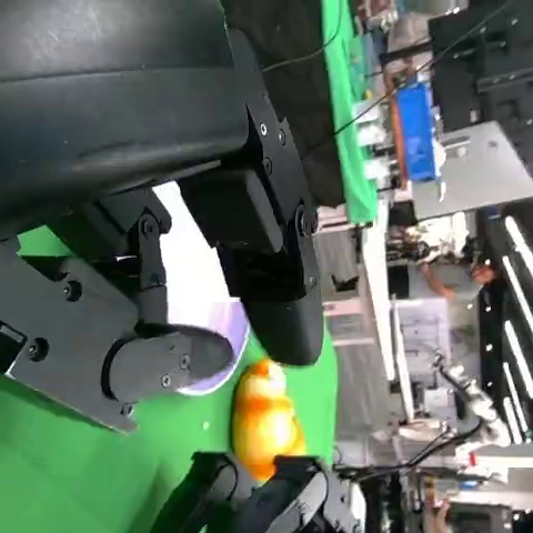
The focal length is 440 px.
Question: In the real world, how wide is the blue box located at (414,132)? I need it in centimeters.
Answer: 8.2 centimeters.

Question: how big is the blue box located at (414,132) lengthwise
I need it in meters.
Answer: 0.252 meters.

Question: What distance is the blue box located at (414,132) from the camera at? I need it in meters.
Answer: 1.132 meters.

